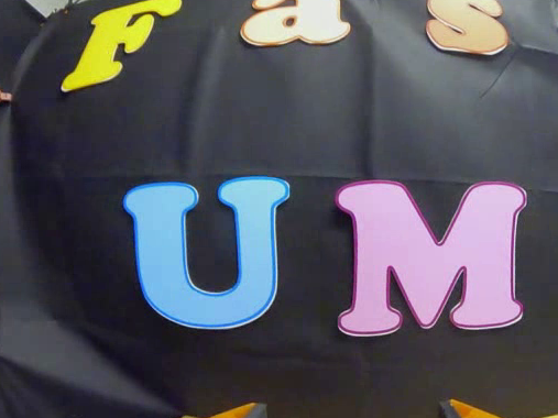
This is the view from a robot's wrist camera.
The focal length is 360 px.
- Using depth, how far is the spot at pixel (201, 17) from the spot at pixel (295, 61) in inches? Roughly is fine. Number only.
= 13
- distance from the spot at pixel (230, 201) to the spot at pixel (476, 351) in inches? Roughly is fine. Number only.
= 24
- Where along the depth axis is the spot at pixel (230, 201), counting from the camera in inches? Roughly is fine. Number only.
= 27
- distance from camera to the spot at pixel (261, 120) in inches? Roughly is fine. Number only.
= 28
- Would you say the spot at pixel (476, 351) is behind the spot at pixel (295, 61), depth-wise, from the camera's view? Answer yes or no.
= no
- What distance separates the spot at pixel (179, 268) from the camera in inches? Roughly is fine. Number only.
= 28
